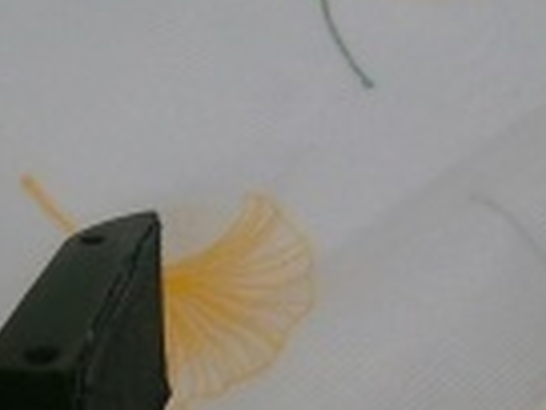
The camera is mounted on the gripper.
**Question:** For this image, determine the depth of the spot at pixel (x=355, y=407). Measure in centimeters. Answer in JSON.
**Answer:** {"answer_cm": 17.5}

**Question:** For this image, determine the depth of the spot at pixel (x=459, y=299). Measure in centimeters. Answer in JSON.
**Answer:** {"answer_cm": 19.2}

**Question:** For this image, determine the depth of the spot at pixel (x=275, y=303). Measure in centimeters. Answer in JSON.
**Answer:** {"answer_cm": 18.0}

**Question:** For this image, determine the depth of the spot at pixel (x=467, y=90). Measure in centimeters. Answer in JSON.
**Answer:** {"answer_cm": 22.0}

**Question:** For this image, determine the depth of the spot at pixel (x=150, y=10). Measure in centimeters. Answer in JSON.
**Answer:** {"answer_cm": 20.3}

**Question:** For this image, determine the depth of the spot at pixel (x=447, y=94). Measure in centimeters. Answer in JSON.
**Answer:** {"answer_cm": 21.8}

